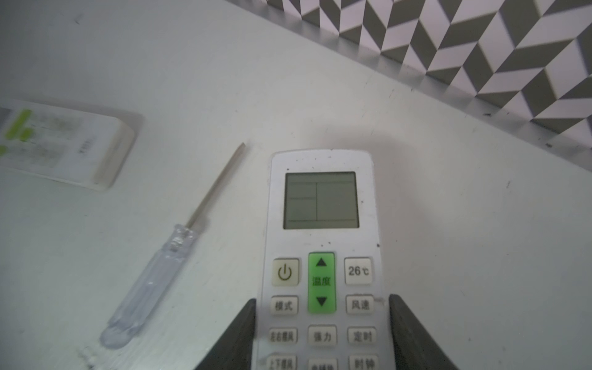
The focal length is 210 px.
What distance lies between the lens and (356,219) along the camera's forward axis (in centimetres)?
9.4

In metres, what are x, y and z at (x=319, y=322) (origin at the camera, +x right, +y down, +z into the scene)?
(0.002, 0.047, 0.080)

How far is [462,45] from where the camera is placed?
0.18m

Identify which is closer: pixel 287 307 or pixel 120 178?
pixel 287 307

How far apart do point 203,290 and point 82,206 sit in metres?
0.12

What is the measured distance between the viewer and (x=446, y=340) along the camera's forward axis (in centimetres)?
12.2

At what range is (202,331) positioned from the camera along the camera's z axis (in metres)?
0.13

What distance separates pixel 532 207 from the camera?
5.75 inches

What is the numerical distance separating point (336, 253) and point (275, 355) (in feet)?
0.14

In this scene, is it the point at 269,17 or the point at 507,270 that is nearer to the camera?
the point at 507,270

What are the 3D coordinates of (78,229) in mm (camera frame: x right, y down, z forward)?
(-177, 24, 153)

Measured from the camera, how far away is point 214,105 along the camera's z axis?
187 mm

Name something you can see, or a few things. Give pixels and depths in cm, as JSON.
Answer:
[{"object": "screen remote", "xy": [321, 198], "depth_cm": 9.8}]

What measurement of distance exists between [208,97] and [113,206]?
4.44 inches

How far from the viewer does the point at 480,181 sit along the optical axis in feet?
0.51

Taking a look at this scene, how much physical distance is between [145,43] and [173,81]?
0.214 ft

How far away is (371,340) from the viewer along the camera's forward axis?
7.9cm

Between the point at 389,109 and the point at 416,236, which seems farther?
the point at 389,109
